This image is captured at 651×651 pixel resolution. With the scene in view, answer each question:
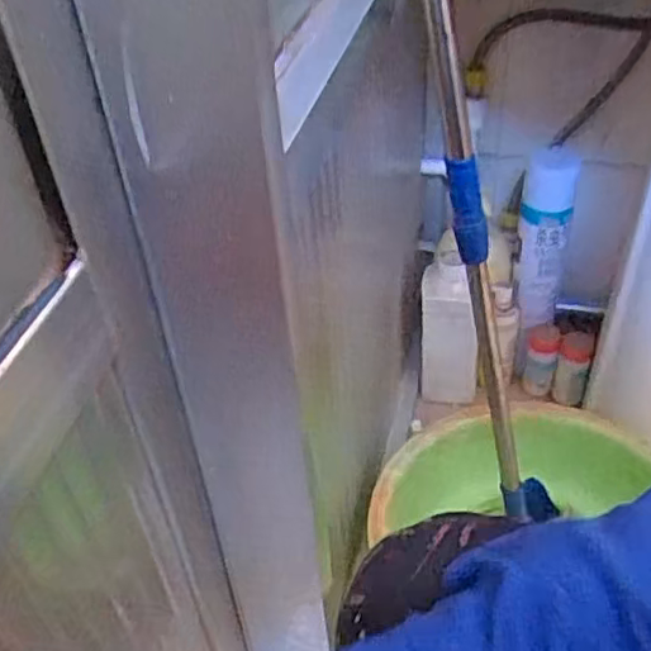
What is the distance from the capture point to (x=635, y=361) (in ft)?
3.261

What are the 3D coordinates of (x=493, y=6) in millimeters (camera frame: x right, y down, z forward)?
(183, -348, 848)

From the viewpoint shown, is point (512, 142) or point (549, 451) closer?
point (549, 451)

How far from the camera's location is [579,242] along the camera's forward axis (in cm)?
107.0

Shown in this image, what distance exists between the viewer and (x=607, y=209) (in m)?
1.035

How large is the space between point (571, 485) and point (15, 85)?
0.832 meters

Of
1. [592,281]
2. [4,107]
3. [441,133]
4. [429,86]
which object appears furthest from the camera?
[592,281]

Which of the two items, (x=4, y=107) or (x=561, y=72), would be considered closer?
(x=4, y=107)

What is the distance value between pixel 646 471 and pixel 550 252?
0.297m

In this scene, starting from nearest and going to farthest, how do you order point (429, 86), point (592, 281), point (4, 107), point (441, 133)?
point (4, 107) < point (429, 86) < point (441, 133) < point (592, 281)

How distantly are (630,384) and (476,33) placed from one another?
477 mm

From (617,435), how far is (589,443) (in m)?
0.038

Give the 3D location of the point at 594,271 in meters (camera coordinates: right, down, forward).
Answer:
(0.389, -0.078, 1.131)

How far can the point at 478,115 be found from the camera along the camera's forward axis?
1.031 metres

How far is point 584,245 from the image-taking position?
1.079 meters

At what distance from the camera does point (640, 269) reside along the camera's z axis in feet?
3.082

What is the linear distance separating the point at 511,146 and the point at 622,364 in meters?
0.341

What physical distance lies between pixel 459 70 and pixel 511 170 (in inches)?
8.78

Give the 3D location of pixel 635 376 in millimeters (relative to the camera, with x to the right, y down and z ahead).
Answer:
(395, 65, 1000)

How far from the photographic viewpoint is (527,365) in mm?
1098

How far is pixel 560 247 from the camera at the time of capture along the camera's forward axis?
1.026 meters

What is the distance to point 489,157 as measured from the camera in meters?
1.099

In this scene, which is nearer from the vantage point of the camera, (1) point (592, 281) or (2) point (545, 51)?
(2) point (545, 51)
